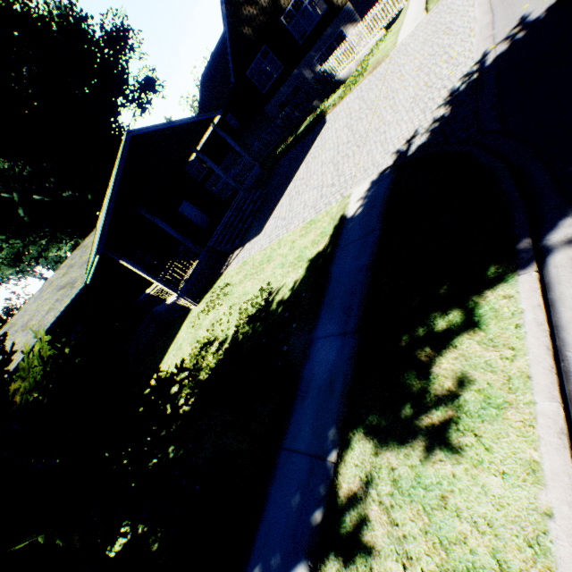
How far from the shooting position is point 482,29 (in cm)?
721

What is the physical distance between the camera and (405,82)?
30.2 ft

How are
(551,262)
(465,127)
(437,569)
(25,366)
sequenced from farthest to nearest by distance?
1. (25,366)
2. (465,127)
3. (551,262)
4. (437,569)

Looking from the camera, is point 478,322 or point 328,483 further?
point 328,483

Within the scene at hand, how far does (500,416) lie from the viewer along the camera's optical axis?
97.0 inches

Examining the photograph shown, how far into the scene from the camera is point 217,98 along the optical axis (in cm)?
3350

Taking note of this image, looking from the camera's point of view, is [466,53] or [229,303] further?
[229,303]

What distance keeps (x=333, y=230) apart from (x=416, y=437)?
4.99 meters

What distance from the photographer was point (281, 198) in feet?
42.9

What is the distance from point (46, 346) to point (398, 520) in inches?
303

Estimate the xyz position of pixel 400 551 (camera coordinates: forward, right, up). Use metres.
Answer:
(2.45, 0.98, -2.28)

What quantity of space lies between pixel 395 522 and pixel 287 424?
6.60 ft

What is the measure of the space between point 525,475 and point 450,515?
2.21 feet

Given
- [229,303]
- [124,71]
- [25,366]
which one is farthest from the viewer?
[124,71]

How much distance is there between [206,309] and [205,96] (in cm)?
3492

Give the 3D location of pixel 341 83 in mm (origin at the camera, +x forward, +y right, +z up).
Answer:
(20828, 4068, 14742)

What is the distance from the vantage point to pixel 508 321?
2.84 meters

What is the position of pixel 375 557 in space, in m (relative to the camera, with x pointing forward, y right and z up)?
(2.56, 0.80, -2.43)

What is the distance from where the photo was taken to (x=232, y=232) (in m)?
15.1

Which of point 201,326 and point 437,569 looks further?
point 201,326

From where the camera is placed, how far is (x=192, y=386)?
8164 millimetres

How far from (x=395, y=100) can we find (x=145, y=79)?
3601 centimetres

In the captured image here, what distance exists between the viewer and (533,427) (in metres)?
2.27
